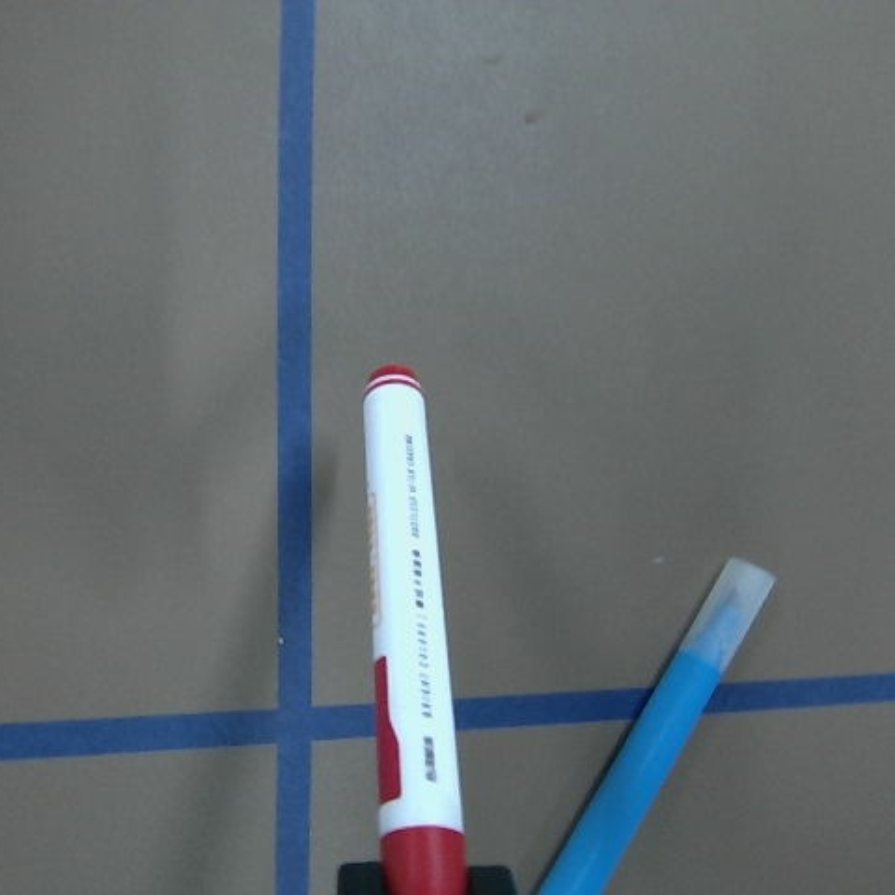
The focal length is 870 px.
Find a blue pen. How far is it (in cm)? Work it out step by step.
Pixel: (588, 862)
Edges: (636, 723), (681, 749)
Size in pixels = √((681 - 636)² + (749 - 723)²) = 52 px
Physical size ≈ 1.6 cm
Depth = focal length · physical size / size in pixels = 870 · 1.6 / 52 = 26.8 cm
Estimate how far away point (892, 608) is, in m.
0.305
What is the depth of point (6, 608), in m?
0.233
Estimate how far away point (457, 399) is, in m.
0.266
